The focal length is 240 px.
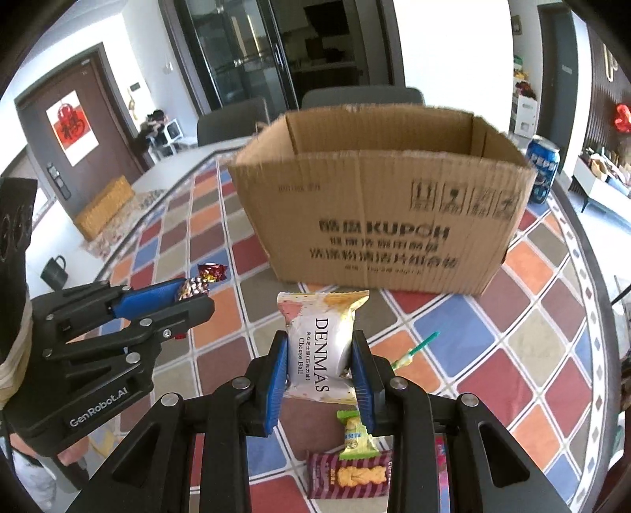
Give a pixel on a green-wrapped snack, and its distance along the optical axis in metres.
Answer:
[357,438], 0.152 metres

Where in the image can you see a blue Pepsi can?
(543, 170)

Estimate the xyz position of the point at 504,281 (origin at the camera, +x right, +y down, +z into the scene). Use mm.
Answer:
(213, 12, 219)

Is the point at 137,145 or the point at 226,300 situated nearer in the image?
the point at 226,300

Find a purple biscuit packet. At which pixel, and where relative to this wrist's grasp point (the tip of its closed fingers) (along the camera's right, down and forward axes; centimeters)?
[347, 476], offset (2.1, 12.1, 0.8)

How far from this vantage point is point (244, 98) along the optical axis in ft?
4.633

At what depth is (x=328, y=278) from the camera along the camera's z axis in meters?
0.248

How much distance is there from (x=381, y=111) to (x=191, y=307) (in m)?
0.260

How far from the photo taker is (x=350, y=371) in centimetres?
10.4

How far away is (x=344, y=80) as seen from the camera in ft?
7.959

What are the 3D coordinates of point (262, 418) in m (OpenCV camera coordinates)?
(-0.018, 0.047, 0.065)

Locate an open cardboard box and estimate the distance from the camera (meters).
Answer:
[379,221], 0.173 meters

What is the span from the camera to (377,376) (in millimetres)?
81

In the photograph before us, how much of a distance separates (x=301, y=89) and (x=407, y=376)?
143.27 inches

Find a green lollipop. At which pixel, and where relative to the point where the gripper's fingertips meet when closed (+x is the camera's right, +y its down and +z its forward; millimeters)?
(410, 354), offset (69, 27, 40)

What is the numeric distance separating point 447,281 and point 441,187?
4.16 inches

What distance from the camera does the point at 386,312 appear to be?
0.233m

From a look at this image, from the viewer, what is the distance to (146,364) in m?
0.076

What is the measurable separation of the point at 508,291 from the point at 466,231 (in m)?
0.127

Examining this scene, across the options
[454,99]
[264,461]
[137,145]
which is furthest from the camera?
[137,145]

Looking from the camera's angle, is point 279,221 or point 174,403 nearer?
point 174,403

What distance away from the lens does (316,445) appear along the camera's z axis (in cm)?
16.6
